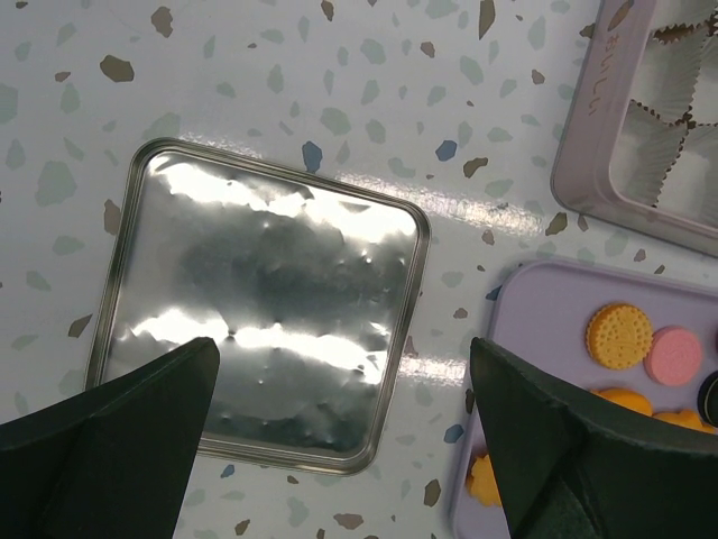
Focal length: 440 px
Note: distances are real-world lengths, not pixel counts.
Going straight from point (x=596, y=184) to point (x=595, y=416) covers 0.218 metres.
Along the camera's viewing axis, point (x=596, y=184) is 0.260 metres out.
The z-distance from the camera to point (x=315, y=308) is 0.284 metres.
